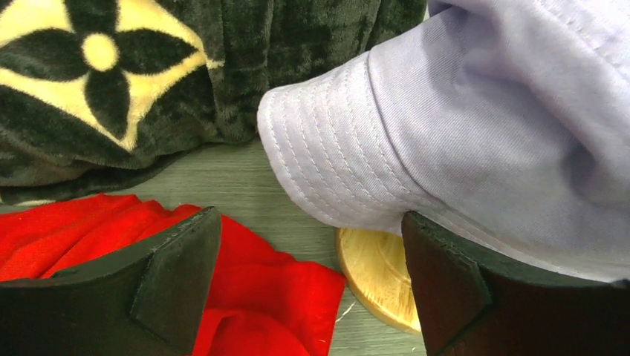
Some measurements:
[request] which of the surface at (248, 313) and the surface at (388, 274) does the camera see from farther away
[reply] I'd go with the surface at (388, 274).
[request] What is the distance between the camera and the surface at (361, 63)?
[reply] Somewhere near 13.4 cm.
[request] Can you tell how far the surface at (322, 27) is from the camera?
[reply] It's 23.6 cm away.
